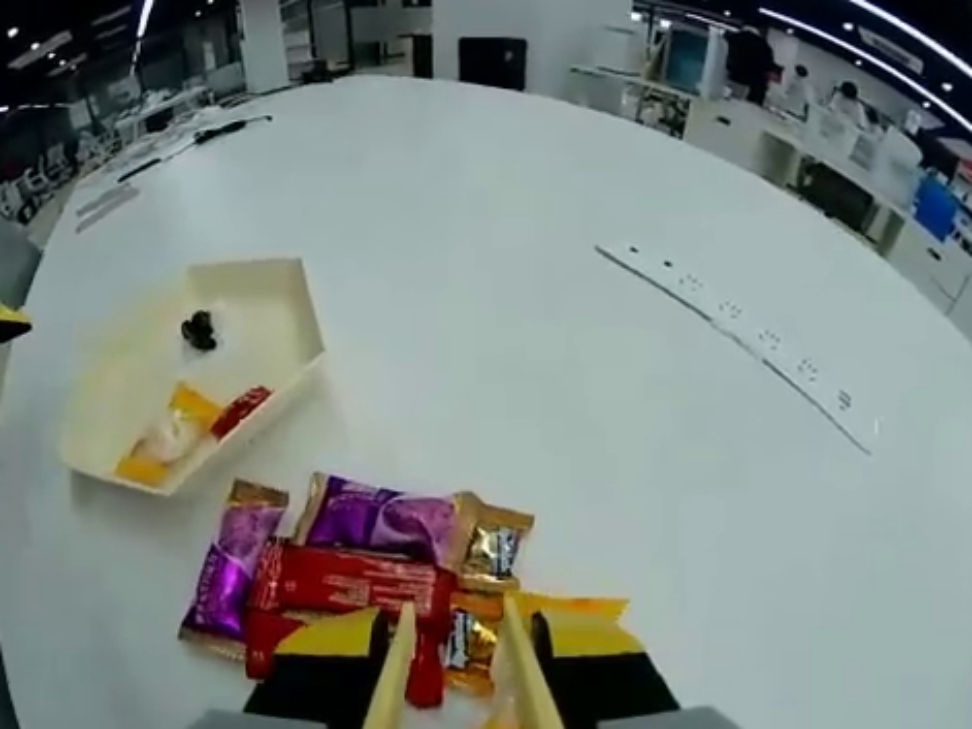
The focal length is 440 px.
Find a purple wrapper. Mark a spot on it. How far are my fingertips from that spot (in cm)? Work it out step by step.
Where the fingertips would meet: pixel (500, 600), depth ≈ 12.8 cm
Purple wrapper: pixel (362, 517), depth ≈ 18.8 cm
Ahead = object depth - fingertip depth = 18.8 - 12.8 = 6.0 cm
Right of the fingertips ≈ -5.7 cm
Down from the fingertips ≈ -1.3 cm
Straight-line distance = √(ahead² + right² + down²) = √(6.0² + (-5.7)² + (-1.3)²) = 8.4 cm
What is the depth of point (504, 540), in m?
0.189
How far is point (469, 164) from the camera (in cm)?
49.6
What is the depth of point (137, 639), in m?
0.154
